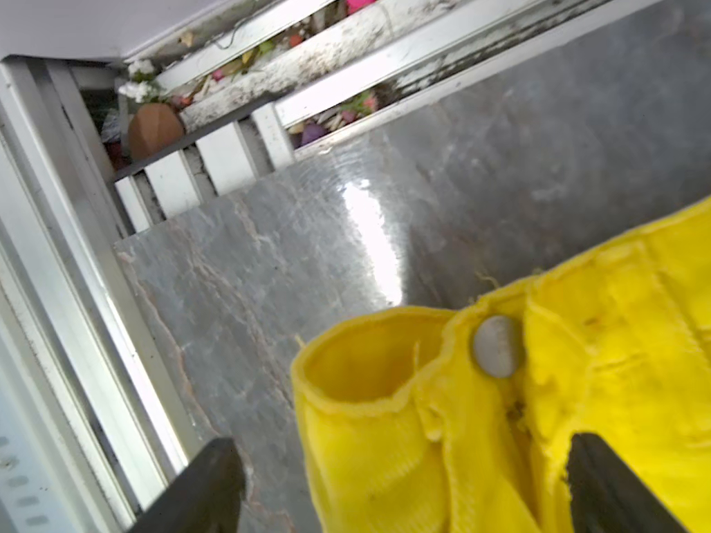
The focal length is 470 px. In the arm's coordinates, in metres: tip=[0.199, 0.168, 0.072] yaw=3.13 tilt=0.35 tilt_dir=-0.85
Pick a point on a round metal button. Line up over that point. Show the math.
Round metal button: at (497, 345)
Spot straight below the gripper: (437, 318)
Offset right in the image ≈ 0.020 m
Offset up in the image ≈ 0.005 m, ignoring height (the point only appears below the landing spot because of the viewpoint)
Image right, in the arm's axes = (cos(yaw), sin(yaw)) = (cos(3.13), sin(3.13)) = (-1.000, 0.012)
Image up, in the arm's axes = (-sin(yaw), cos(yaw)) = (-0.012, -1.000)
Move = offset right · image right + offset up · image up = 0.020 · (-1.000, 0.012) + 0.005 · (-0.012, -1.000) = (-0.020, -0.005) m
Goal = tip + move = (0.199, 0.168) + (-0.020, -0.005) = (0.179, 0.163) m
Length of the move = √((-0.020)² + (-0.005)²) = 0.021 m
Lined up already (within 0.02 m)? 0.021 ≥ 0.02, so no
